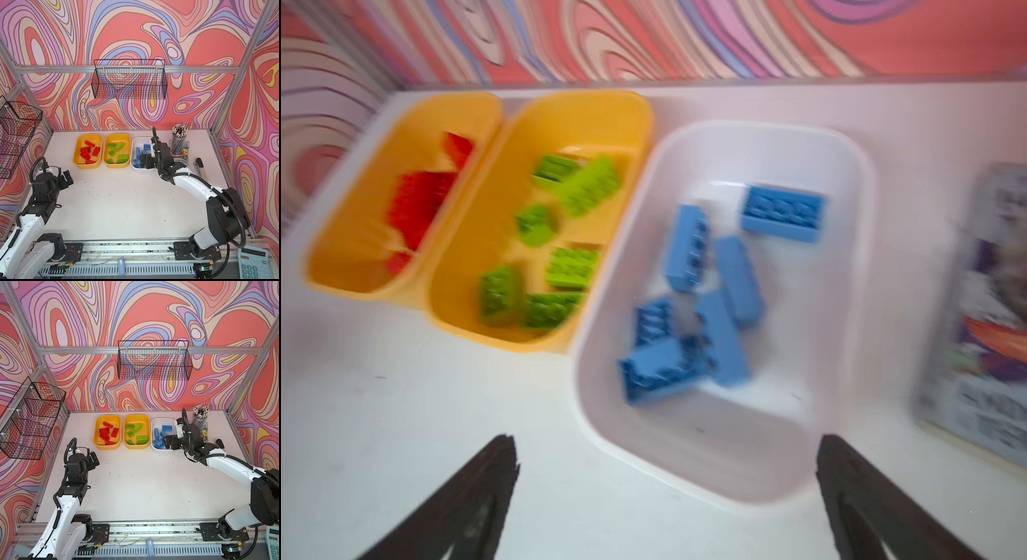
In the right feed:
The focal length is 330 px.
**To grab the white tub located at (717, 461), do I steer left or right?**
My answer: right.

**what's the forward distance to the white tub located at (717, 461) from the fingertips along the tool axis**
That'd be 82 mm.

